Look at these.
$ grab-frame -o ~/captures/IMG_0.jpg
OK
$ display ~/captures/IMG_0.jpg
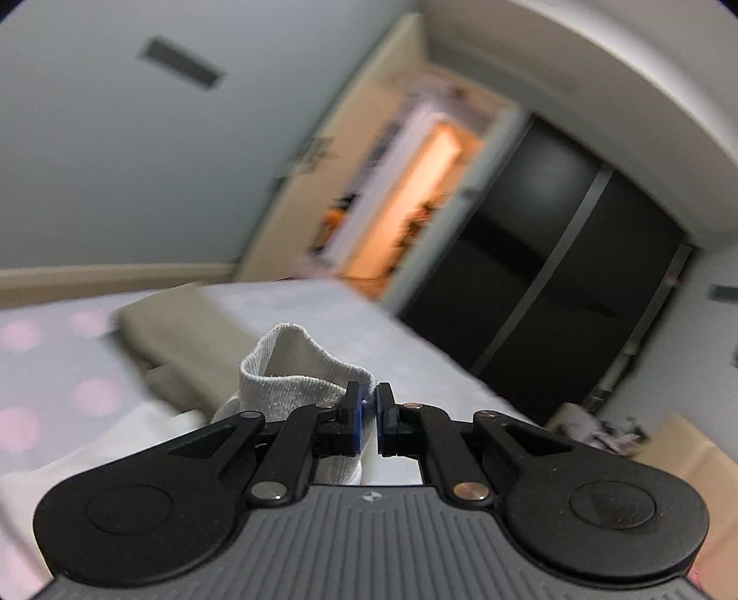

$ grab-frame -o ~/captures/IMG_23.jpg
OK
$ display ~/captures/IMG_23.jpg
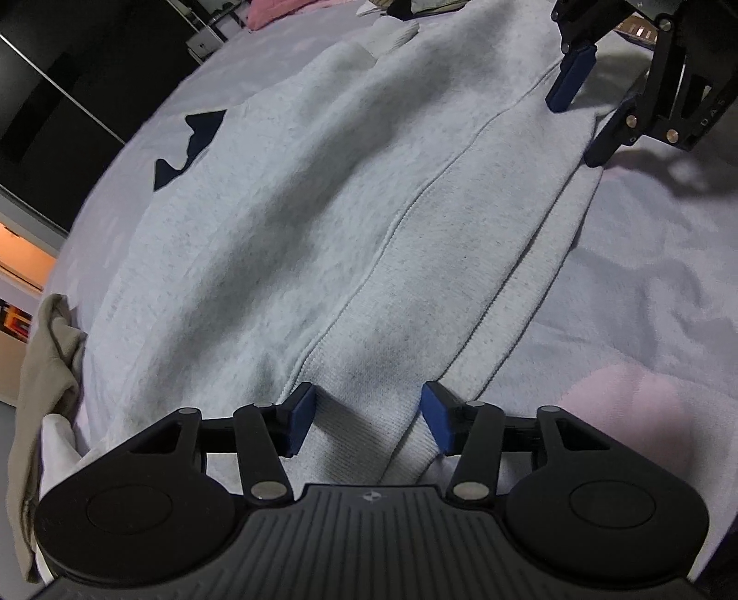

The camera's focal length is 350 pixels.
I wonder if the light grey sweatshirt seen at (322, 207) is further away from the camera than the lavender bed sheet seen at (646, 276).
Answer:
yes
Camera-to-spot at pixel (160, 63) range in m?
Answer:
1.34
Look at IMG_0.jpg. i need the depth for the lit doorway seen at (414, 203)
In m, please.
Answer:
3.24
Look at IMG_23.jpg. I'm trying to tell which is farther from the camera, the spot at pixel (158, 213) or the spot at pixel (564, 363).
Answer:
spot at pixel (158, 213)
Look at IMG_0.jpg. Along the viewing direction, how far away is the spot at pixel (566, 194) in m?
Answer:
2.10
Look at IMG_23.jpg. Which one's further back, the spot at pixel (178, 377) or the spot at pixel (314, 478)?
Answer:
spot at pixel (178, 377)
